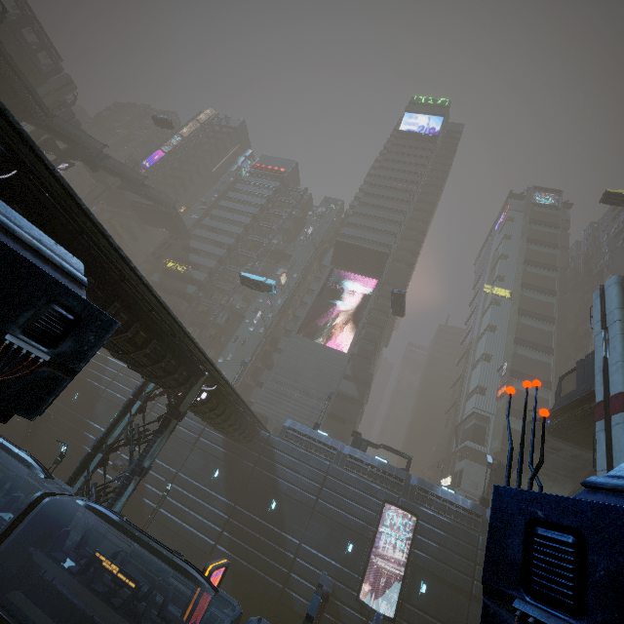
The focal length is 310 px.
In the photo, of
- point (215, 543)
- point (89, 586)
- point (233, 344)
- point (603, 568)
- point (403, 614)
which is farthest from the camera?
point (233, 344)

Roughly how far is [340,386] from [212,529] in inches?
963

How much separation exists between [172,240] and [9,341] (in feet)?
212

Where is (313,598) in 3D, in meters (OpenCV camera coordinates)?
(0.06, 12.10, 13.19)

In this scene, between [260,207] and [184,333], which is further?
[260,207]

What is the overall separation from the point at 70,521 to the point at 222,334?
132 feet

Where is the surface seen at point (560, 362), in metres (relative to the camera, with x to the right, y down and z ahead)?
(39.74, 8.04, 49.97)

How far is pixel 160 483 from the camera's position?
26953 millimetres

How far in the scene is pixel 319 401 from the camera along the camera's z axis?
4103 centimetres

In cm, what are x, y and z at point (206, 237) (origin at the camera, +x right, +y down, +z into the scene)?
(-1980, -1396, 5841)

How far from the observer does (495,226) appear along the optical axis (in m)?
79.9

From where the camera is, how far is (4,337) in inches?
115

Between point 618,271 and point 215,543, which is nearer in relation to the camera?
point 215,543

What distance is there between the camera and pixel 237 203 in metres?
63.9

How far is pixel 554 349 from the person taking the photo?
4809cm

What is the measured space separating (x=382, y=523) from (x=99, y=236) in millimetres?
26540

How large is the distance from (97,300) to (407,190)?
59392mm

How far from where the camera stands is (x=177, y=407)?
16.7 meters

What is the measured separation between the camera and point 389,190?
5962 centimetres

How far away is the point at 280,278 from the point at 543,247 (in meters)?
51.0

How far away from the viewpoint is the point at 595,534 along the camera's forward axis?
5.98 ft

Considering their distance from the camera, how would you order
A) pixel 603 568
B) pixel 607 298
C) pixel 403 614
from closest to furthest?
1. pixel 603 568
2. pixel 607 298
3. pixel 403 614

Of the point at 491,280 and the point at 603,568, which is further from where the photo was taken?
the point at 491,280
